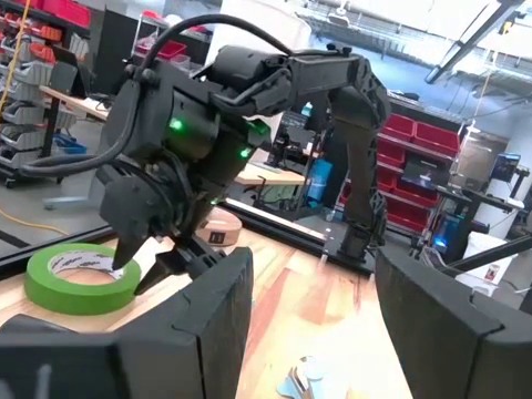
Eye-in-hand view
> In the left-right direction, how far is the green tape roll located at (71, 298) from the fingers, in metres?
0.230 metres left
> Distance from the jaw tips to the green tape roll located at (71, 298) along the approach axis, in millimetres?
214 millimetres
